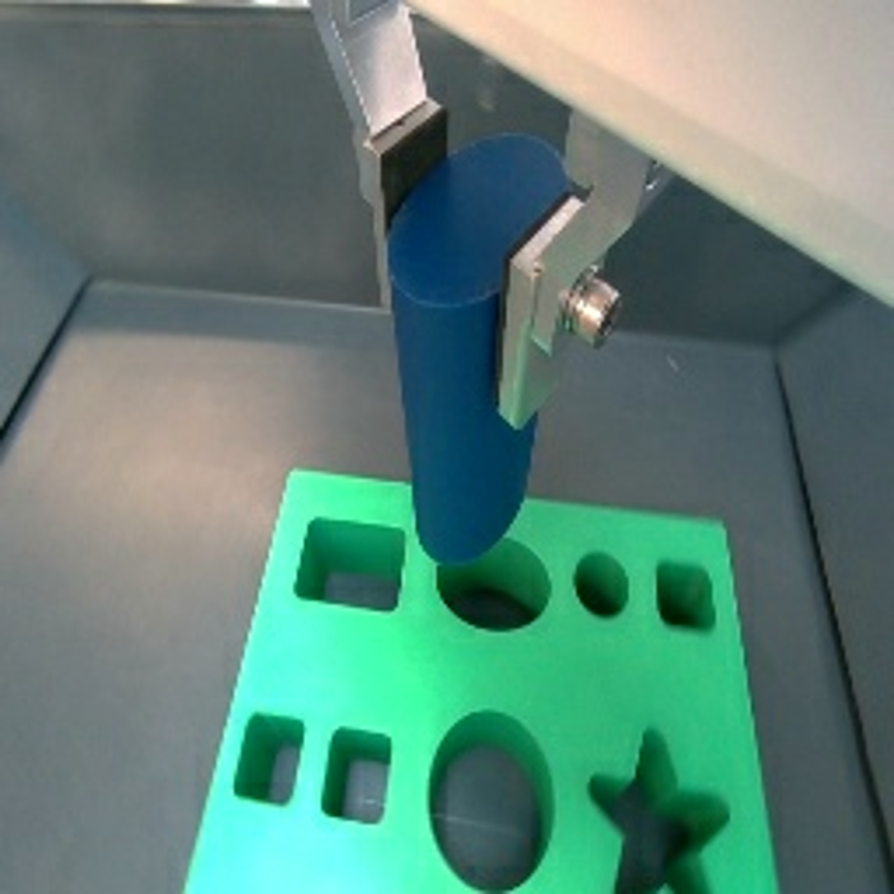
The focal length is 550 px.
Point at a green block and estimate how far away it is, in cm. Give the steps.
Location: (623, 661)
Edges: (239, 682), (745, 682)
Apparent size = 745 - 239 = 506 px
True size ~ 23.3 cm
Depth = focal length * true size / apparent size = 550 * 23.3 / 506 = 25.3 cm
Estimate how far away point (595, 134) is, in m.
0.096
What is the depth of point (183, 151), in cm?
35.8
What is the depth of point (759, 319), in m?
0.384
